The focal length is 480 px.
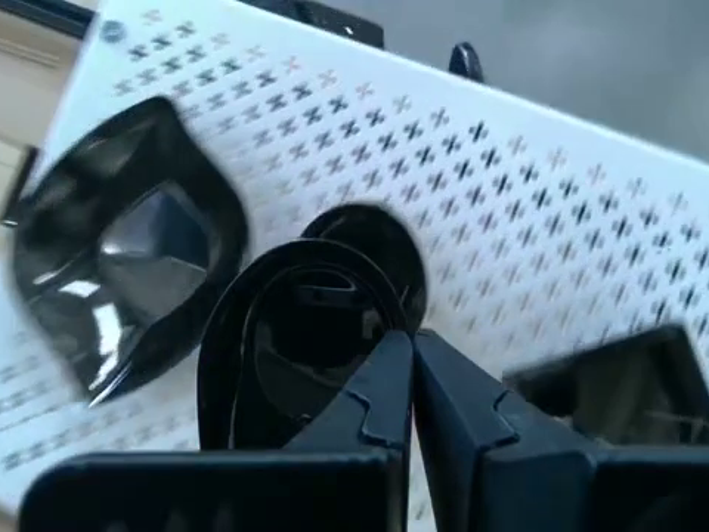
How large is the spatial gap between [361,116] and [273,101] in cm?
3.6

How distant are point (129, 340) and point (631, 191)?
198 mm

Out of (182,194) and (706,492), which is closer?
(706,492)

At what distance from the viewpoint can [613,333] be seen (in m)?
0.177

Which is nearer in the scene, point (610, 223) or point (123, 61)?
point (610, 223)

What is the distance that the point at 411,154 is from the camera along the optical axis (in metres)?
0.188

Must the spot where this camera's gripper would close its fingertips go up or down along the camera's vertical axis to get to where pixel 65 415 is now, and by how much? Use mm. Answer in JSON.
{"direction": "down", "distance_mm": 43}

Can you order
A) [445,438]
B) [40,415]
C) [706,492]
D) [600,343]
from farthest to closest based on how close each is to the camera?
[40,415] > [600,343] > [445,438] > [706,492]

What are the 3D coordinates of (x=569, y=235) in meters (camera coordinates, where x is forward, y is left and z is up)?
(0.180, -0.082, 0.012)

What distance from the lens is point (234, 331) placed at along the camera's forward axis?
144mm

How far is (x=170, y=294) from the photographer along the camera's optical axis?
0.190 meters

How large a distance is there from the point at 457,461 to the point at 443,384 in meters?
0.012

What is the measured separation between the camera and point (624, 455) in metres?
0.035

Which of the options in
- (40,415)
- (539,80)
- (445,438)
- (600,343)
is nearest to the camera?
(445,438)

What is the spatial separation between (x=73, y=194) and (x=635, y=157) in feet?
0.699

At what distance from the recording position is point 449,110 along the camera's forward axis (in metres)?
0.187

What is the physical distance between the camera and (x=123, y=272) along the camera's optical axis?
190 mm

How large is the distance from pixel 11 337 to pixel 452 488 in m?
0.206

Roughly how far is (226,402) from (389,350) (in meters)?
0.074

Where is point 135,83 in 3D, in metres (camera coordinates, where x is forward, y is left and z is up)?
(0.204, 0.093, 0.077)

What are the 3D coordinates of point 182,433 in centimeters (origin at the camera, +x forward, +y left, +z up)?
(19.3, 6.9, -6.7)

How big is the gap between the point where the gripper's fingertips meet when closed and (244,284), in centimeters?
5.9

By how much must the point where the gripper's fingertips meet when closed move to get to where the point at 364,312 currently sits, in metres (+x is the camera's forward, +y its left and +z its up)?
(0.034, 0.011, 0.005)

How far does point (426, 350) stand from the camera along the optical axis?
0.292 feet

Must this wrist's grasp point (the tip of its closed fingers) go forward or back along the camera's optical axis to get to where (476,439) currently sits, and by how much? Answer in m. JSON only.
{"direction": "back", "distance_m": 0.048}

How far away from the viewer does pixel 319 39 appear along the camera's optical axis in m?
0.194

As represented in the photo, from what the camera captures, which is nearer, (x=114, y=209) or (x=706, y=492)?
(x=706, y=492)
